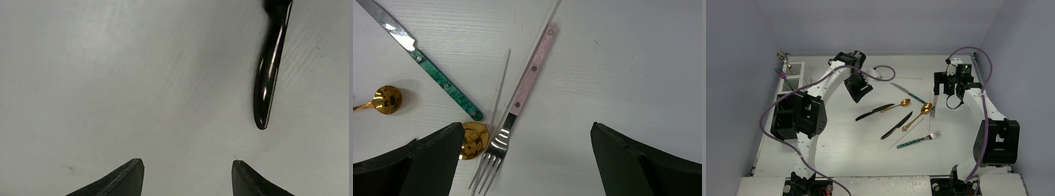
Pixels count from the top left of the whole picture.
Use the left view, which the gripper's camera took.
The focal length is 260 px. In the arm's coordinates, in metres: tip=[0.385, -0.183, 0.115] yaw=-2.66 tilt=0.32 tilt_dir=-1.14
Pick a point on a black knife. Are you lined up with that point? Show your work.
Black knife: at (271, 66)
Going straight down, the gripper lands at: (188, 100)
Gap right in the image ≈ 0.065 m
Gap up in the image ≈ 0.033 m
Image right, in the arm's axes = (cos(yaw), sin(yaw)) = (cos(-2.66), sin(-2.66)) = (-0.886, -0.463)
Image up, in the arm's axes = (-sin(yaw), cos(yaw)) = (0.463, -0.886)
Move = gap right × image right + gap up × image up = 0.065 × (-0.886, -0.463) + 0.033 × (0.463, -0.886) = (-0.042, -0.059) m
New position = tip + move = (0.385, -0.183) + (-0.042, -0.059) = (0.343, -0.242) m
Distance to move = √((-0.042)² + (-0.059)²) = 0.072 m
Lined up (within 0.02 m)? 0.072 ≥ 0.02, so no
